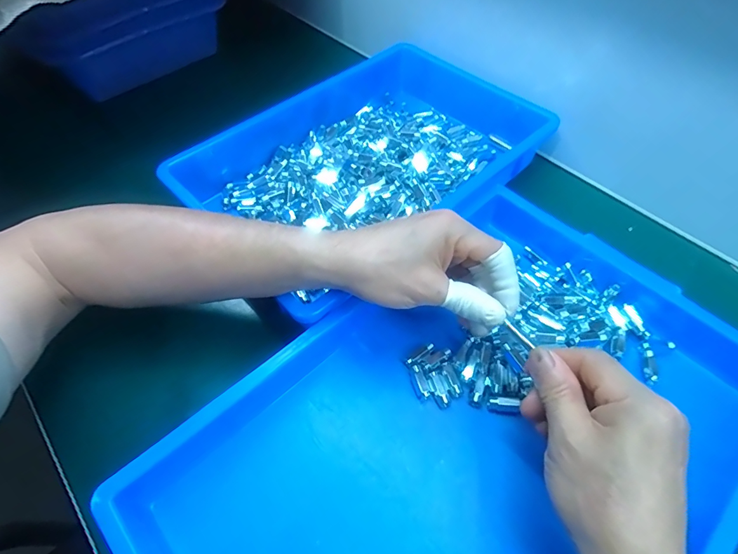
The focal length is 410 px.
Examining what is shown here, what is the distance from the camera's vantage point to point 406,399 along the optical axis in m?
0.335

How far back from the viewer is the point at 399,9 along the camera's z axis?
643 mm

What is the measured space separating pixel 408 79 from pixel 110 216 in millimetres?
435

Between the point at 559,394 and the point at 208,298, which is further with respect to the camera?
the point at 208,298

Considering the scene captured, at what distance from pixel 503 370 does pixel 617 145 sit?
1.291ft

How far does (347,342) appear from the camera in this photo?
14.47 inches

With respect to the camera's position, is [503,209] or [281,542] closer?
[281,542]

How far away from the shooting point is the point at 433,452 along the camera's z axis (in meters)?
0.313

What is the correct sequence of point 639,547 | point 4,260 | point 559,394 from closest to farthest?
point 639,547
point 559,394
point 4,260

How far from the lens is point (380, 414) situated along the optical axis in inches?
12.96

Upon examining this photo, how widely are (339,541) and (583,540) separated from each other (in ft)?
0.525

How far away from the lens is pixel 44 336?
0.978 feet

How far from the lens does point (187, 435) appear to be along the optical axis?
0.931 feet

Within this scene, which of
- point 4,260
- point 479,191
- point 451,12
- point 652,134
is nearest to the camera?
point 4,260

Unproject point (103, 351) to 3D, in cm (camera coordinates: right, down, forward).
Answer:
(-23.0, 6.5, 35.8)

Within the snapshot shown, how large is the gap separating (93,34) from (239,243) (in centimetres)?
41.0

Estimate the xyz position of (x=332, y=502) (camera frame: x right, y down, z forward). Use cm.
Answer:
(-2.6, 16.3, 29.9)

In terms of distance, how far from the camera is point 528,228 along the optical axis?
41.4cm

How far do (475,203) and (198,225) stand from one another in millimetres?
254

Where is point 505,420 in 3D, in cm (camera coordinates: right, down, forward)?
(10.7, 11.2, 32.1)

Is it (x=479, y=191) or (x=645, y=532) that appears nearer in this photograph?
(x=645, y=532)

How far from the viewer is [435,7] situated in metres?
0.604

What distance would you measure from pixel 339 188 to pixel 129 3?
0.356 metres
